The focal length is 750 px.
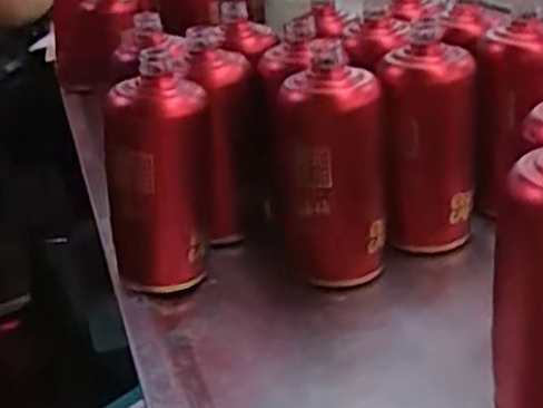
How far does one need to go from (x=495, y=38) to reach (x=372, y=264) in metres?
0.23

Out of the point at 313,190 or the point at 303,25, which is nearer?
the point at 313,190

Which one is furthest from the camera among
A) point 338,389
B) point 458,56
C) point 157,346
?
point 458,56

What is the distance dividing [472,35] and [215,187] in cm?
30.9

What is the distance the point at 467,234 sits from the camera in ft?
2.14

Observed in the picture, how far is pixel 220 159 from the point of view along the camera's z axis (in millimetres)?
652

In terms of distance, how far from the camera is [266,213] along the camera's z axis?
69.0cm

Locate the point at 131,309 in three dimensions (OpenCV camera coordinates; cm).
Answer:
(-11.4, 8.6, 61.1)

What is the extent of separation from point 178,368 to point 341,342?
121 mm

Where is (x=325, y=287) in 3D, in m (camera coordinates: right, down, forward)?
(0.044, 0.068, 0.613)

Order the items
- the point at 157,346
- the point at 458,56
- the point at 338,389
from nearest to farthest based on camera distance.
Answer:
the point at 338,389, the point at 157,346, the point at 458,56

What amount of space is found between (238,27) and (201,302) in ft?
1.05

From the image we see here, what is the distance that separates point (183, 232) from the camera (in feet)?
2.16

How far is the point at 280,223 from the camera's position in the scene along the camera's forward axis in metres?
0.67

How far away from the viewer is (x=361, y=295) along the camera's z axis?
0.60 metres

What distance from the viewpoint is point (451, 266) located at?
0.64 m

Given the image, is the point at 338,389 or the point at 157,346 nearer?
the point at 338,389

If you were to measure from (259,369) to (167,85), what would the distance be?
0.772ft

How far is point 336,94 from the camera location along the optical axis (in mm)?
568

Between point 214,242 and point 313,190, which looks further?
point 214,242

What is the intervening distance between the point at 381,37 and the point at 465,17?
0.296 feet

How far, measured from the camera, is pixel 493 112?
638 millimetres

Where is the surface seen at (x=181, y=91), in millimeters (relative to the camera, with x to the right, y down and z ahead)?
(-73, -91, 607)
